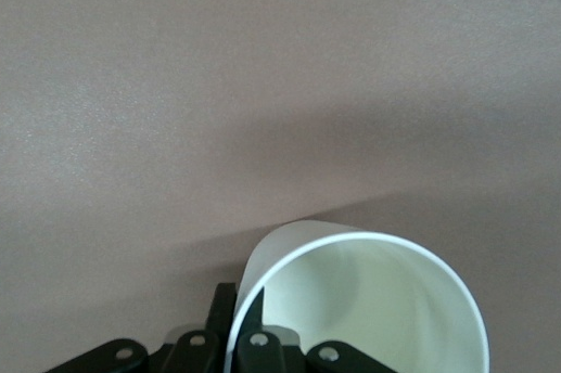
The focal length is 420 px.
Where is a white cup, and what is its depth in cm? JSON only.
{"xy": [373, 291], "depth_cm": 18.3}
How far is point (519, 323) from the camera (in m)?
0.203
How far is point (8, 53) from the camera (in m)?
0.188
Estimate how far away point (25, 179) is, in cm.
19.3
